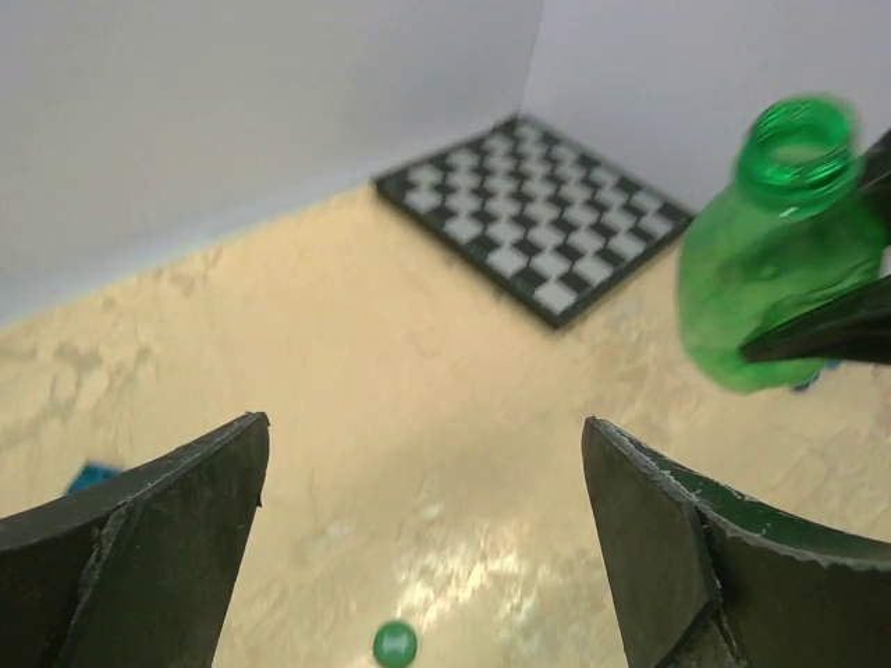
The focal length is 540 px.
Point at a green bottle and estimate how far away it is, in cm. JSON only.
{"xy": [790, 237], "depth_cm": 17.1}
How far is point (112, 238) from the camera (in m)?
0.556
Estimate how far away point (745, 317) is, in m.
0.206
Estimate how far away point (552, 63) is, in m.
0.825
